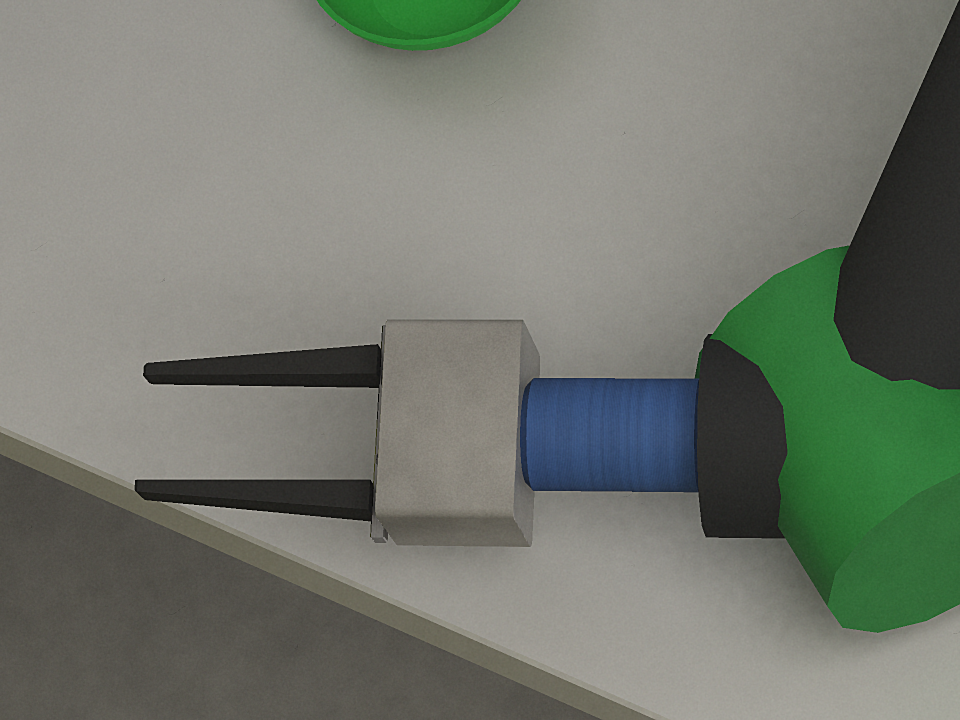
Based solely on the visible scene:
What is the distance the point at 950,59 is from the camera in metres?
1.458

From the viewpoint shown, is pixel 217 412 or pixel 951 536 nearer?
pixel 951 536

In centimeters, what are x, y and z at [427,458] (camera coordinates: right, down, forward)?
(-2.2, 4.0, 151.7)

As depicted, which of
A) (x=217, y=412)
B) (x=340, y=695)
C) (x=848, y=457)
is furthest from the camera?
(x=340, y=695)

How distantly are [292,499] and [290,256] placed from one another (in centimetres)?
19.5

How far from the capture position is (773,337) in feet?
4.913

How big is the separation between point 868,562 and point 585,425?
0.132 m

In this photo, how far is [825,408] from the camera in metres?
1.476

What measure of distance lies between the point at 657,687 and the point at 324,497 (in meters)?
0.163

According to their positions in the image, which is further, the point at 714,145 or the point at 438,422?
the point at 714,145

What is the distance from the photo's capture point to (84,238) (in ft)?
5.667

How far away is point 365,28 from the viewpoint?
5.730 feet

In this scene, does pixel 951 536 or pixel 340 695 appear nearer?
pixel 951 536

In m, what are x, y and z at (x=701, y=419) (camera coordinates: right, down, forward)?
(0.089, 0.024, 1.492)

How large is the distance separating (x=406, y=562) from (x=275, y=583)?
814 mm

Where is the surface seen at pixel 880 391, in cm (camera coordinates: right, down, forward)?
(15.9, 1.3, 147.0)

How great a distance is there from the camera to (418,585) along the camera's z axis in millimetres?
1605

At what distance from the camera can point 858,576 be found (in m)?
1.476

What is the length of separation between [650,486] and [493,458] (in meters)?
0.067

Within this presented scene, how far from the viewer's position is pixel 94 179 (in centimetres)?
174.4

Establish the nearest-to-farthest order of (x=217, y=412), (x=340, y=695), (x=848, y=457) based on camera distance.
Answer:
(x=848, y=457) → (x=217, y=412) → (x=340, y=695)

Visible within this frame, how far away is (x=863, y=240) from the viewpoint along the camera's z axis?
1.487 meters

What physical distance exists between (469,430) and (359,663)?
878 mm
